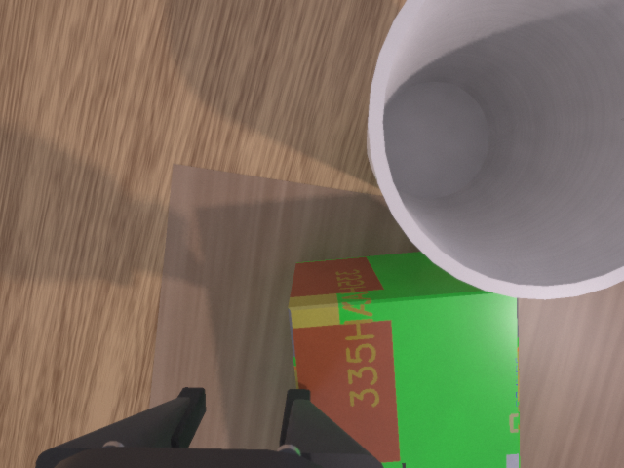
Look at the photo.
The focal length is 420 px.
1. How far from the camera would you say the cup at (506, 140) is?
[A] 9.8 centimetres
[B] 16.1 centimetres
B
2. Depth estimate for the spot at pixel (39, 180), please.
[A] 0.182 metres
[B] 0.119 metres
A
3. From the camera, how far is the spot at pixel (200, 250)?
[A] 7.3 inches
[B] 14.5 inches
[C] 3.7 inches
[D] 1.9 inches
A
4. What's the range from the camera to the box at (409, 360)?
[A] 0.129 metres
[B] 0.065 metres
A
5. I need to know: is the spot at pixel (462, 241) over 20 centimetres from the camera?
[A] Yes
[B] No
B
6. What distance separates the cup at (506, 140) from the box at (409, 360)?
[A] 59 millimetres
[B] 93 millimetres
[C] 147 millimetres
B
